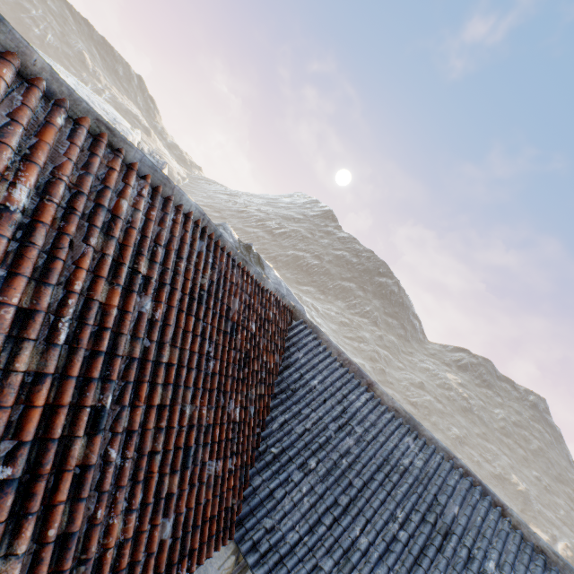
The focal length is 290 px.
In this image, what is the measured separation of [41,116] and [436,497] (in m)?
7.43

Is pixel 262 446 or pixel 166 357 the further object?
pixel 262 446

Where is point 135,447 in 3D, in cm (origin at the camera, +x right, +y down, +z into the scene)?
(-148, 158, 281)

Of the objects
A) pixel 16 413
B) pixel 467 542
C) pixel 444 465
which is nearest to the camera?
pixel 16 413

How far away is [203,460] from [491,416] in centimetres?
10029

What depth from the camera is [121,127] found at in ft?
60.4

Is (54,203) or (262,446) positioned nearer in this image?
(54,203)

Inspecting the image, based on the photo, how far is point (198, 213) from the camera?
402cm

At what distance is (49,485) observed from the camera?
211 centimetres

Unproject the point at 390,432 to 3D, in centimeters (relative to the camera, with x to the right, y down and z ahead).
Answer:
(210, 295, 580)

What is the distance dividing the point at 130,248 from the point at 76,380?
1.30 meters

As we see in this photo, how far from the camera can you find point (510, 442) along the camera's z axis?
7325cm

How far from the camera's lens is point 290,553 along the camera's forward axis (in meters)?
4.20

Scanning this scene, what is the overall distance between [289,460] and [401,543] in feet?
6.83

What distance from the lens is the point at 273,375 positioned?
6.15 meters

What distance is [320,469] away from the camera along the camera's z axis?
5.12 m

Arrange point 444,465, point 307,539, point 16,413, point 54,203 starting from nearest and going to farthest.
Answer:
point 16,413, point 54,203, point 307,539, point 444,465

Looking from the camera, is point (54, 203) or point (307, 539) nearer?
point (54, 203)

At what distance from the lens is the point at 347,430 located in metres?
5.69

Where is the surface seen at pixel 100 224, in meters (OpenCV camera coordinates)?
(-1.71, -0.57, 2.64)

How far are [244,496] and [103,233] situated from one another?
4.38 metres

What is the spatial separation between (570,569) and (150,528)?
256 inches

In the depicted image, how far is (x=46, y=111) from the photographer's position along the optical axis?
2344 mm
